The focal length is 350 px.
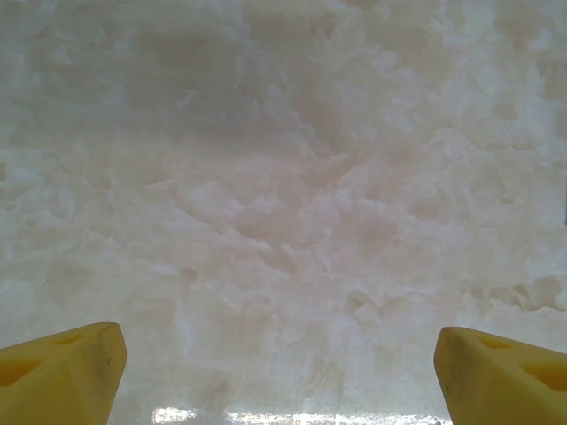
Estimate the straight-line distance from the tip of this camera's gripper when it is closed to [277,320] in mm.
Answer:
160

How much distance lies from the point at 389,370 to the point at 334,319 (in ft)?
0.186

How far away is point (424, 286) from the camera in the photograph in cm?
26.1

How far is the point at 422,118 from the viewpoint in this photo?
26.8 centimetres

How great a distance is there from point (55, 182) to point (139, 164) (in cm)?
5.8

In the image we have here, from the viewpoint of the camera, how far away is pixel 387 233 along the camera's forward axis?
260 millimetres

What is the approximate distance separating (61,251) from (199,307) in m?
0.101

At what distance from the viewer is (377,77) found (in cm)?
26.6

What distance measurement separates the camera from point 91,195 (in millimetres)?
239

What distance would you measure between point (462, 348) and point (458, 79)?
0.256 m

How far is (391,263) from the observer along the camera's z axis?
0.259 m

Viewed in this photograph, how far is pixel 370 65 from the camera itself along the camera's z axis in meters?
0.266

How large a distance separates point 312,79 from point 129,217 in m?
0.166

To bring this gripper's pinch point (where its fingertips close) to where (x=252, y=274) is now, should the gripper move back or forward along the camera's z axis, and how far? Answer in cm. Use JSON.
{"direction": "forward", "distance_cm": 15.5}

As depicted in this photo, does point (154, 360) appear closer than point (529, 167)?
Yes

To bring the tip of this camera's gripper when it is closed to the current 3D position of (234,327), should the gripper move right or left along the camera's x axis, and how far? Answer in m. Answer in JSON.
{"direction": "left", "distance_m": 0.031}

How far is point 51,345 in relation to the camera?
76 mm

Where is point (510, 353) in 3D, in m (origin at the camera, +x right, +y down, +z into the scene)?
(0.050, 0.029, 0.073)

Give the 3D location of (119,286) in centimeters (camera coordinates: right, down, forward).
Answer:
(-10.9, 4.9, 23.8)

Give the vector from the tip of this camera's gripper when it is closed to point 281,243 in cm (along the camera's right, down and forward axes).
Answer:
(0.2, -1.4, 15.8)

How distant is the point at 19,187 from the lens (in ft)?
0.770

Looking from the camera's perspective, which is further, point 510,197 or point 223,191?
point 510,197

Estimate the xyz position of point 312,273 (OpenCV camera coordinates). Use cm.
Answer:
(2.5, 4.2, 25.3)

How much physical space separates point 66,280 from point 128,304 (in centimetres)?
4.5

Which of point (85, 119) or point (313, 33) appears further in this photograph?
point (313, 33)
